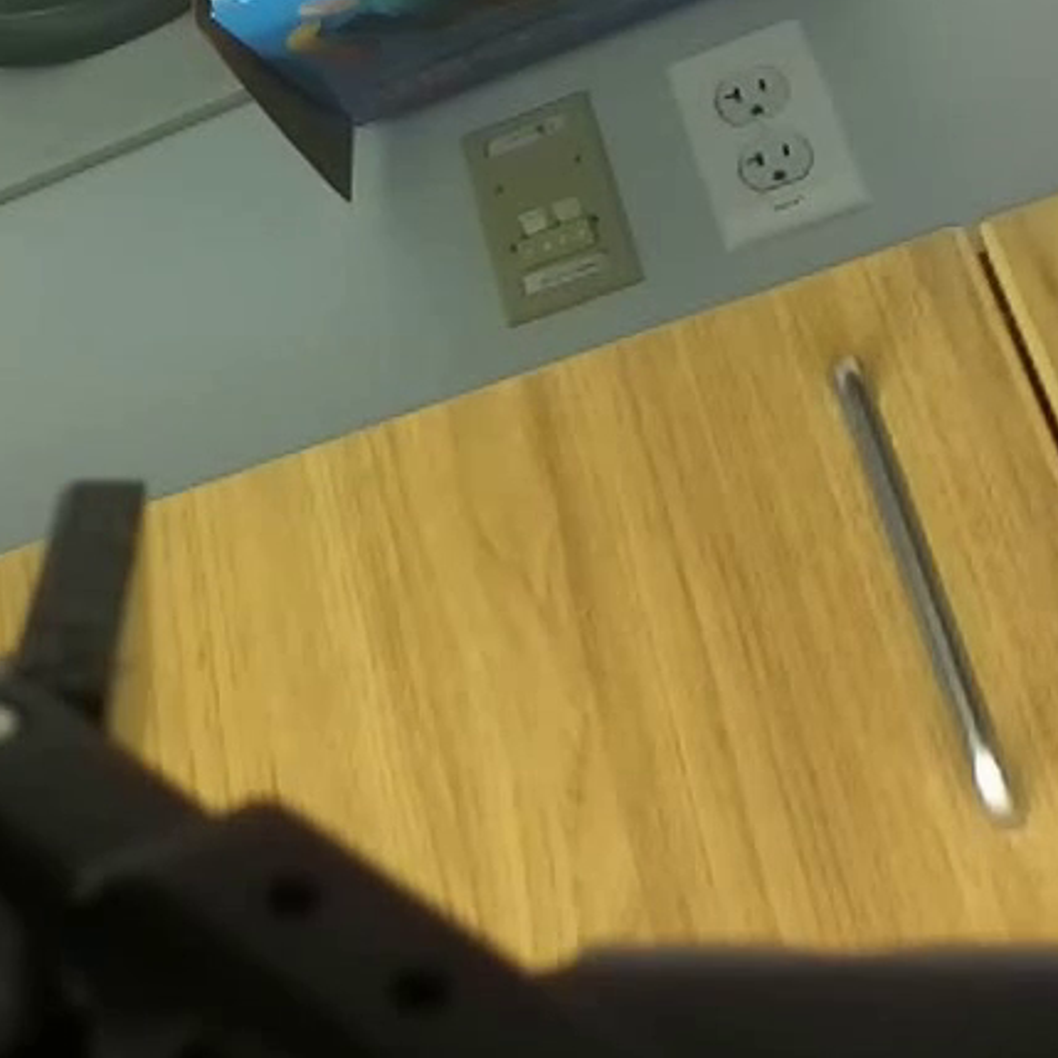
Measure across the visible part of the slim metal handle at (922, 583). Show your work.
Real span ≈ 11.2 cm
Edge pixels: (844, 358), (1006, 824)
Apparent span = √((1006 − 844)² + (824 − 358)²) = 493 px
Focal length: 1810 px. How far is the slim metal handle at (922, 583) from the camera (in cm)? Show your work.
Distance from the camera = focal length × real span / apparent span = 1810 × 11.2 / 493 = 41.1 cm
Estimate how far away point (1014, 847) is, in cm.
38.6
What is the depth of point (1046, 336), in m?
0.42
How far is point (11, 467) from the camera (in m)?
1.03
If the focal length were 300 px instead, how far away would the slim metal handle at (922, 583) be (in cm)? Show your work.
Distance from the camera = focal length × real span / apparent span = 300 × 11.2 / 493 = 6.8 cm
